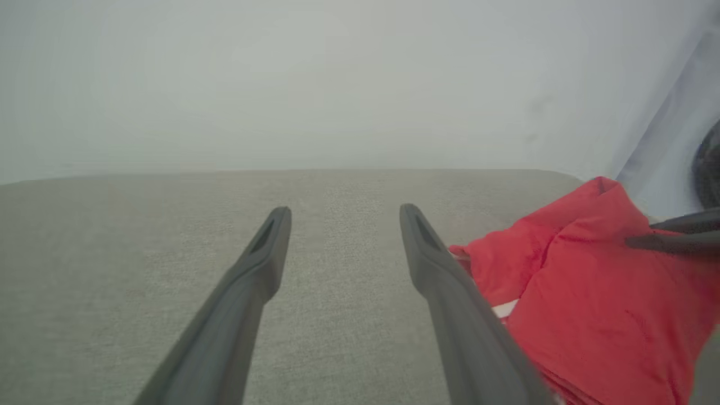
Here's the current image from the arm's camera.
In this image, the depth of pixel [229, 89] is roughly 52.9 centimetres.
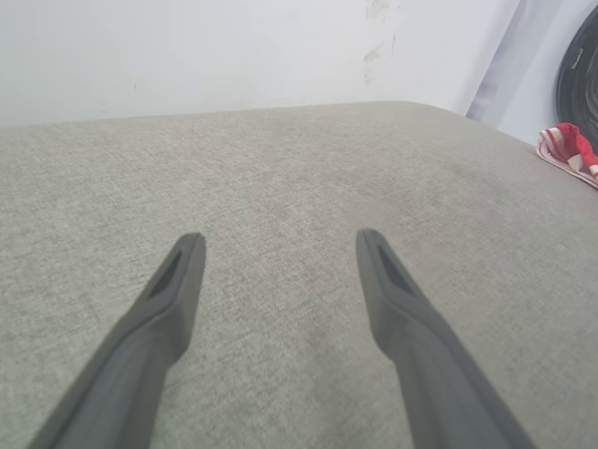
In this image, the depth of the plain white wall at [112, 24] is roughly 40.7 centimetres.
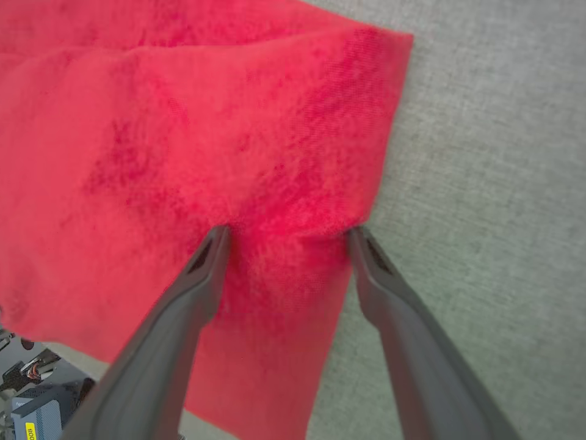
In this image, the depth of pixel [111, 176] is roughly 11.6 centimetres.
